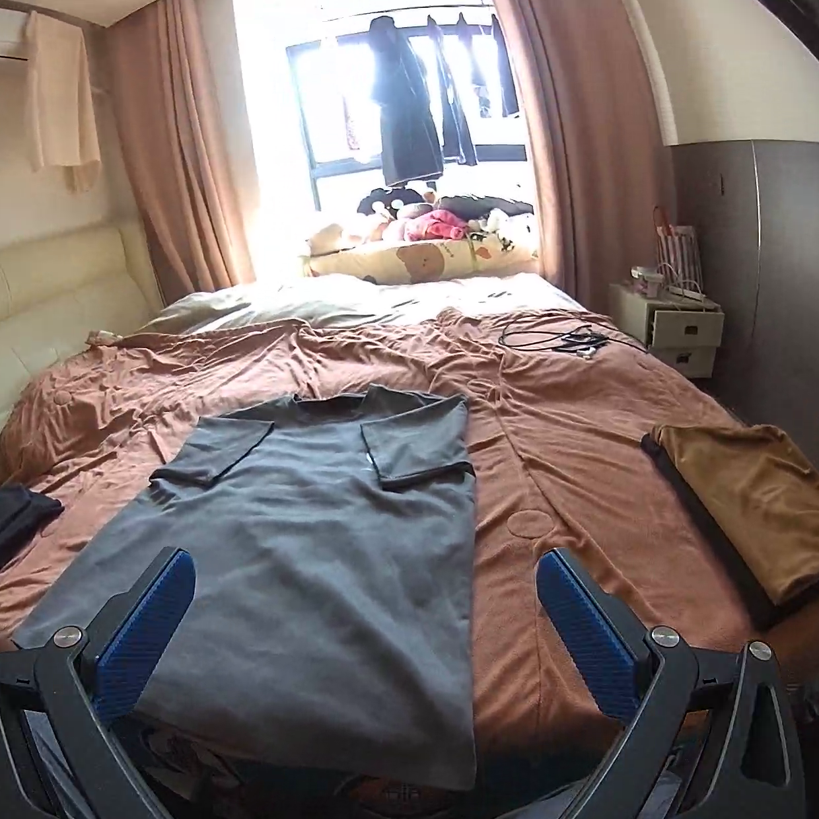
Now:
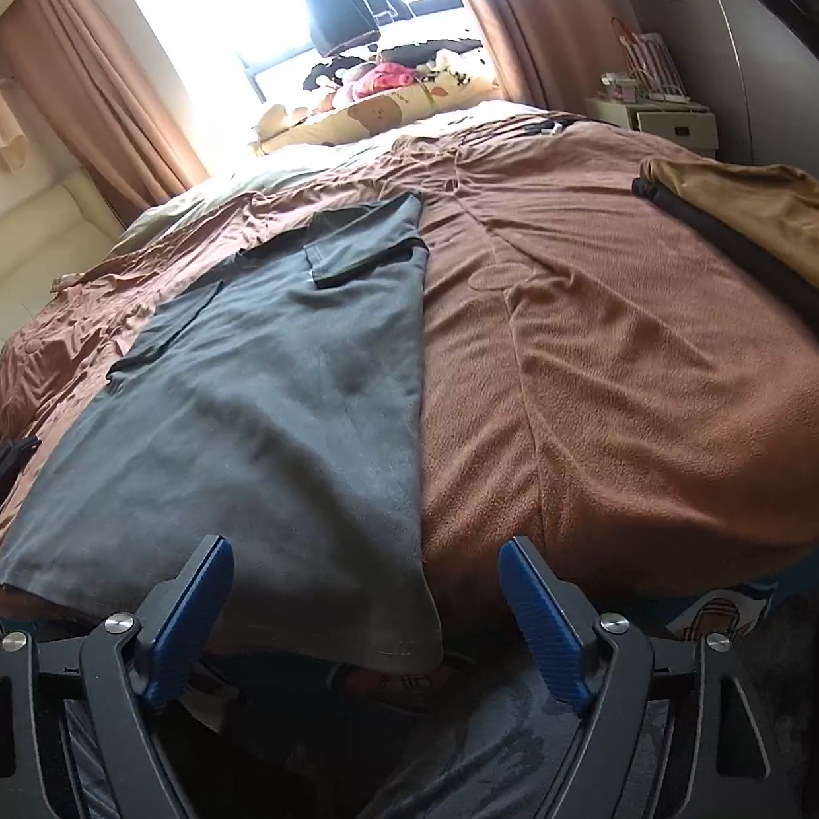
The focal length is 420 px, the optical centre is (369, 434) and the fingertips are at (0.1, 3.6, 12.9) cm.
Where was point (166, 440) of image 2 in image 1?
[244, 593]
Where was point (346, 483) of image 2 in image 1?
[427, 680]
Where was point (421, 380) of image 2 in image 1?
[471, 609]
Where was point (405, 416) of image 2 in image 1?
[461, 637]
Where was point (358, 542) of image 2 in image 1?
[434, 717]
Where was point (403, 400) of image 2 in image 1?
[458, 623]
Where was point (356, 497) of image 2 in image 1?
[434, 690]
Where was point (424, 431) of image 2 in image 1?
[473, 649]
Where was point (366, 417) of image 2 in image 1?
[432, 630]
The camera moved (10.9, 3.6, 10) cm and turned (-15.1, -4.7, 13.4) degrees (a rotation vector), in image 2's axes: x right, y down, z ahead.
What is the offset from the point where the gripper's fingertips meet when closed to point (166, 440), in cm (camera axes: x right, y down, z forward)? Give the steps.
In image 1: (244, 593)
Lens distortion: too large to triangulate
Depth by eye ≈ 32.2 cm
Right of the camera ≈ -17.0 cm
Down from the camera ≈ 0.6 cm
From the fingertips = (right, down, depth) - fingertips = (-17.0, 0.6, 32.2) - (0.1, 3.6, 12.9) = (-17.1, -3.0, 19.3) cm
Between the fingers? no
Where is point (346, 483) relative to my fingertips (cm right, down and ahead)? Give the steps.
In image 1: (427, 680)
Lens distortion: too large to triangulate
Depth by eye ≈ 22.8 cm
Right of the camera = (x - centre x) × depth / focal length = (346 - 369) × 22.8 / 420 = -1.2 cm
Down from the camera = (y - centre y) × depth / focal length = (483 - 434) × 22.8 / 420 = 2.7 cm
From the fingertips = (right, down, depth) - fingertips = (-1.2, 2.7, 22.8) - (0.1, 3.6, 12.9) = (-1.3, -0.9, 9.9) cm
Between the fingers? no
